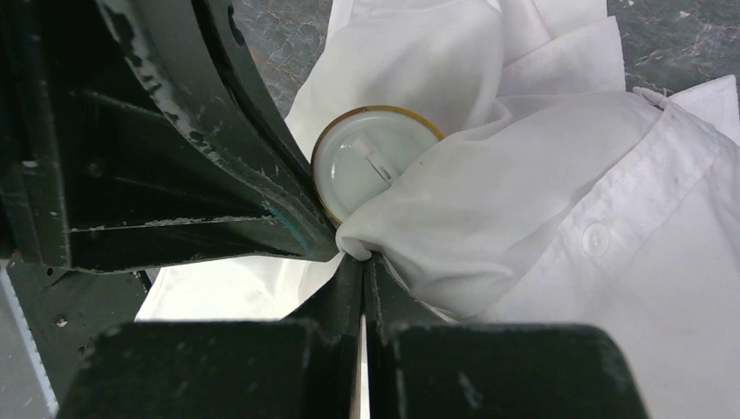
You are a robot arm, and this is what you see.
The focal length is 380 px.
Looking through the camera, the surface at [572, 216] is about 0.124 meters away.
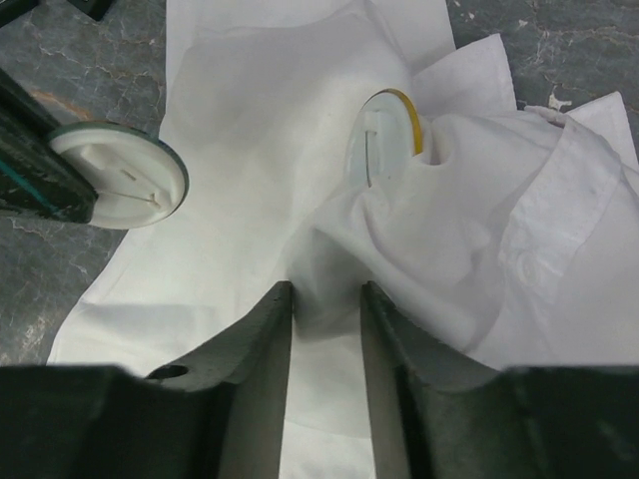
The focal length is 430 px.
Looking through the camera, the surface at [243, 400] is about 0.063 meters away.
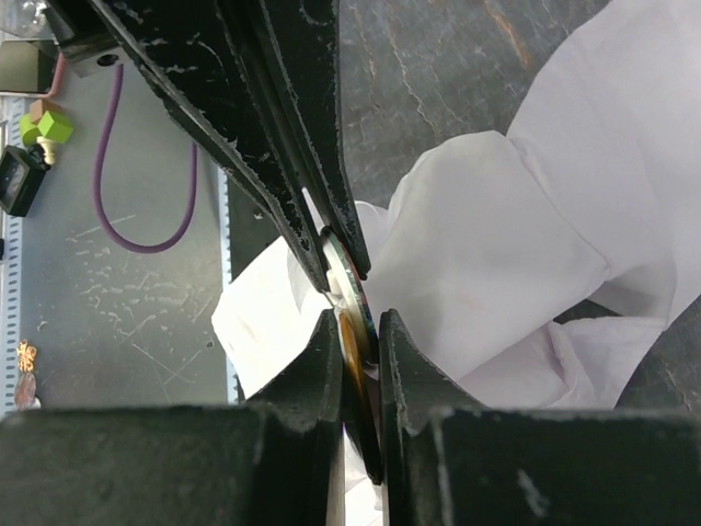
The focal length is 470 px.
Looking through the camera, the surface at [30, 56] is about 0.642 meters away.
